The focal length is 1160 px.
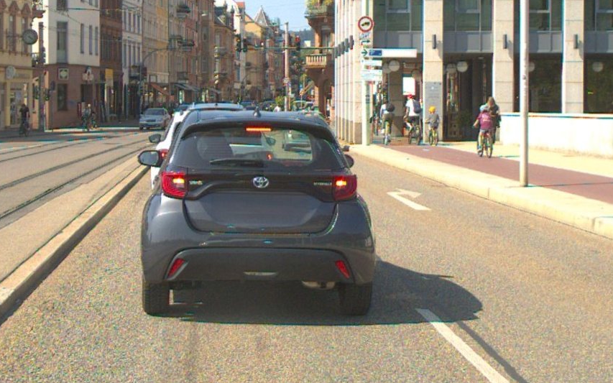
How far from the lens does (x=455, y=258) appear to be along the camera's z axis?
12396 mm

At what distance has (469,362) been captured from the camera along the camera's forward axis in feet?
23.9

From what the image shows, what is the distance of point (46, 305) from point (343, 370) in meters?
2.85

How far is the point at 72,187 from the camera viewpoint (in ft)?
69.5

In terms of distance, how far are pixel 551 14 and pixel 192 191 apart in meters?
41.9

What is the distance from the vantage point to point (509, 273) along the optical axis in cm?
1129

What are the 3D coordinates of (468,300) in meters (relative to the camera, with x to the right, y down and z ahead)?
(1.33, 0.85, 9.75)

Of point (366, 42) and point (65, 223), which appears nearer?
point (65, 223)

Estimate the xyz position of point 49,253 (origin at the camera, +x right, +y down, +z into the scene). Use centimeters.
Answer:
(-250, 57, 1123)

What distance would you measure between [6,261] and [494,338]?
4.85m

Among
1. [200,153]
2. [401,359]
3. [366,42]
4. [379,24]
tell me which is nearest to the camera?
[401,359]

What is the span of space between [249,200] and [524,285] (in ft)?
10.7

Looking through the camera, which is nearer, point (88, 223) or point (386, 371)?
point (386, 371)

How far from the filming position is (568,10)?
1872 inches

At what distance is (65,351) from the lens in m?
7.51

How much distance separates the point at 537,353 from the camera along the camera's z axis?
7.80 meters

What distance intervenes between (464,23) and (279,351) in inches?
1623

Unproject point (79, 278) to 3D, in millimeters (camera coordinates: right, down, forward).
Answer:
(-2028, 738, 10348)

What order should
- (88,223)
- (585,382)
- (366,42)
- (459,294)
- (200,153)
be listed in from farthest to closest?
(366,42) > (88,223) > (459,294) > (200,153) > (585,382)

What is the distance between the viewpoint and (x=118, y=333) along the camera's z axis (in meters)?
7.94

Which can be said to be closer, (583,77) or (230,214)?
(230,214)

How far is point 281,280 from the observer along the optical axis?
28.5 ft

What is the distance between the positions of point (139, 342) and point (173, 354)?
11.8 inches
